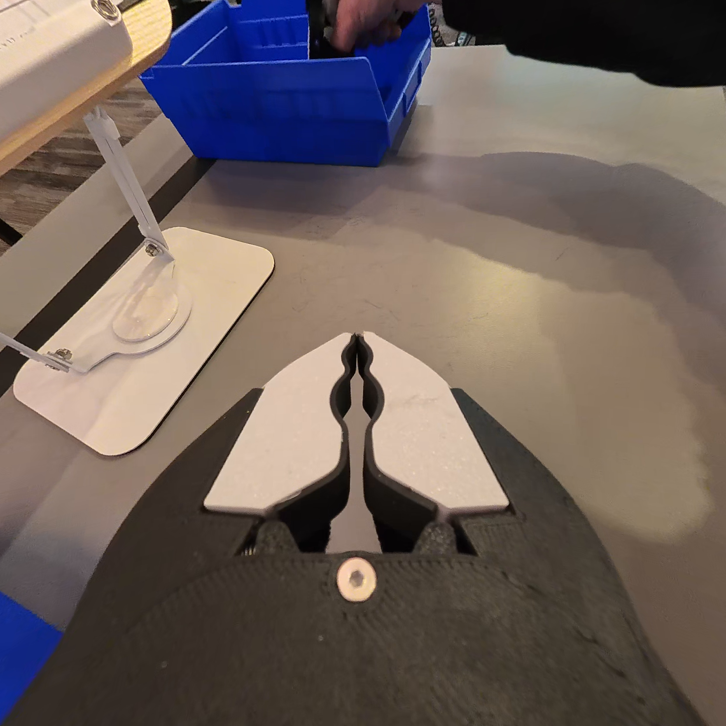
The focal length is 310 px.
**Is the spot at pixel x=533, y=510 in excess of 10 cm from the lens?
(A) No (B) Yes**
(A)

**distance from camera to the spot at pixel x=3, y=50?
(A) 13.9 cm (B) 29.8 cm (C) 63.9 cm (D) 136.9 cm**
(A)

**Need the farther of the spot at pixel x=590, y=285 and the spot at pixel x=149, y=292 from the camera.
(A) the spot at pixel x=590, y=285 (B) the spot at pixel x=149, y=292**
(B)

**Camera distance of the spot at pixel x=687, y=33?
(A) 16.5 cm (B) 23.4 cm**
(B)

